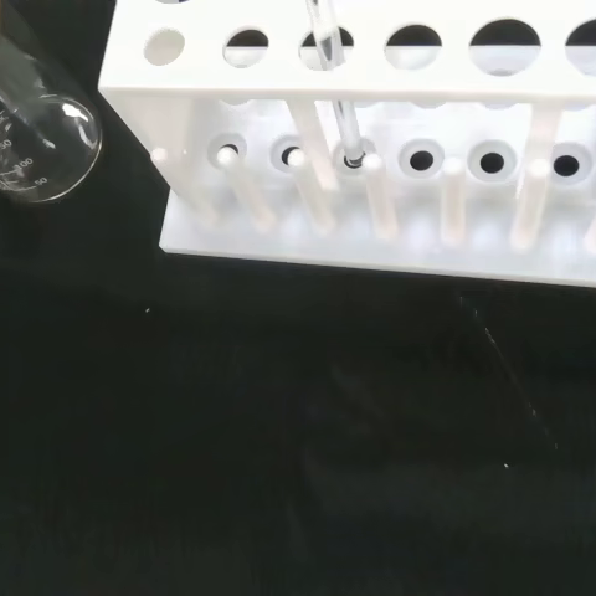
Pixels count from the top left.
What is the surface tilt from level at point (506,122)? about 5°
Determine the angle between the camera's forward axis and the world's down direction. about 20°
